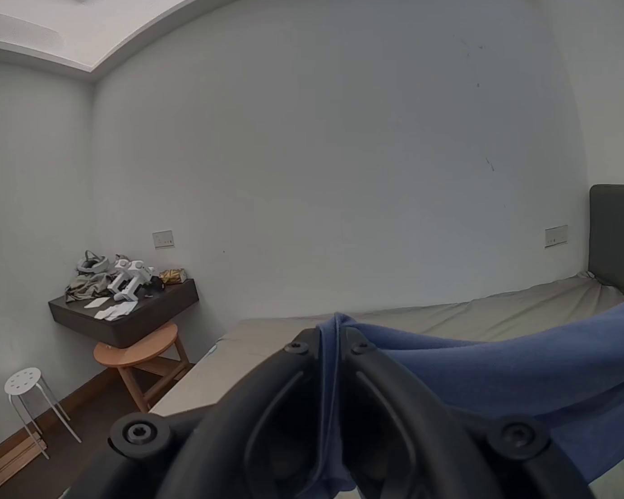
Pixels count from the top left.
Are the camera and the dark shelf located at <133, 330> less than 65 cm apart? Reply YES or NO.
NO.
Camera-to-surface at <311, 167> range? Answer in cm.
Approximately 111.0 cm.
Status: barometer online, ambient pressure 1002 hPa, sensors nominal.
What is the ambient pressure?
1002 hPa
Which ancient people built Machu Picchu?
The Inca
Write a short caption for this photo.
Robot gripper handling fabric over a bed
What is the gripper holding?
A blue cloth
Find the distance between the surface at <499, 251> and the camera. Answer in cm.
Approximately 100.4 cm.
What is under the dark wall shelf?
A round wooden stool
